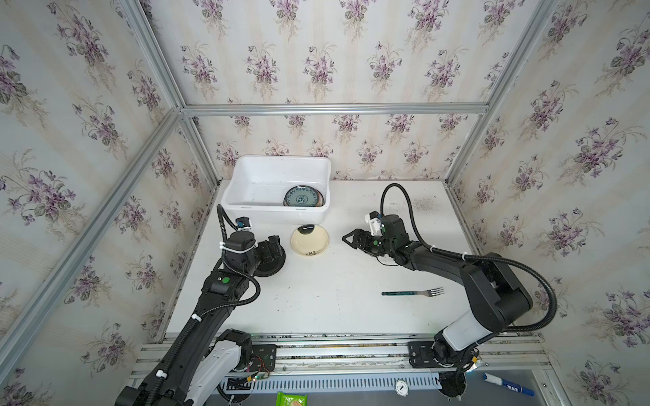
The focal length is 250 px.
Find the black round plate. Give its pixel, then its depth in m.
(275, 264), 0.934 m
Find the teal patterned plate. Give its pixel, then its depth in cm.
(299, 195), 111.6 cm
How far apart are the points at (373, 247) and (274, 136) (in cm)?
68.4
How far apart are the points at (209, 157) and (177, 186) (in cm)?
24.3
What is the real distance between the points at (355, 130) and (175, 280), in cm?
95.6
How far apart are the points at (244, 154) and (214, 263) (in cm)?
71.6
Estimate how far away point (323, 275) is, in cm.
92.7
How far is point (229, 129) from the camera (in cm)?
109.8
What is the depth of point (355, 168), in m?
1.246
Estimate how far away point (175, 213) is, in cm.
95.7
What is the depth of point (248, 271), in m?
0.613
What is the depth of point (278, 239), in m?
0.786
